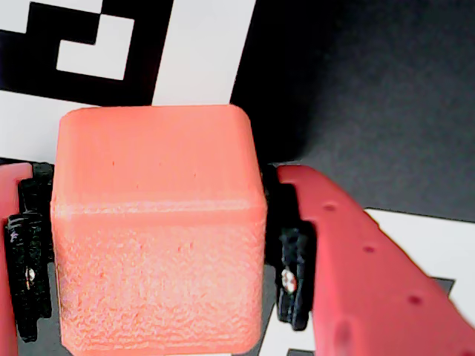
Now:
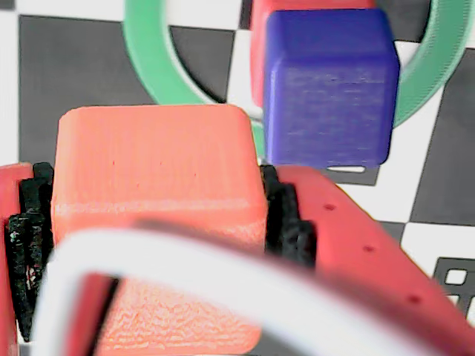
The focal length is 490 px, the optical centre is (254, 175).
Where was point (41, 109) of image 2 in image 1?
out of view
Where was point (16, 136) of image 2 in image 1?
out of view
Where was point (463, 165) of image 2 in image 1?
out of view
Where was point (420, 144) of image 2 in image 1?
out of view
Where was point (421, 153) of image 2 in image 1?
out of view
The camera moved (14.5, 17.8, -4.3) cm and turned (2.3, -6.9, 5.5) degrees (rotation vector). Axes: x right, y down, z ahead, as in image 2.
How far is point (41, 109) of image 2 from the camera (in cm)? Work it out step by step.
Same point in image 1: out of view, so can't triangulate
Depth: about 19.5 cm
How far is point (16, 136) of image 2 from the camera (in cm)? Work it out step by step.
Same point in image 1: out of view, so can't triangulate
Depth: about 19.9 cm
